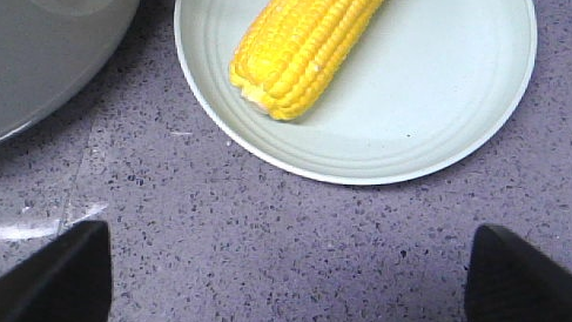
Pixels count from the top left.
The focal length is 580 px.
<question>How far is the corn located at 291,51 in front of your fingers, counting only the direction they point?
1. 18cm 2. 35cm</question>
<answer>1</answer>
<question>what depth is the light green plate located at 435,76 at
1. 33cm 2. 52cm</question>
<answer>1</answer>
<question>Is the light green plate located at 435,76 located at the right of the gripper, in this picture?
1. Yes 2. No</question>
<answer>1</answer>
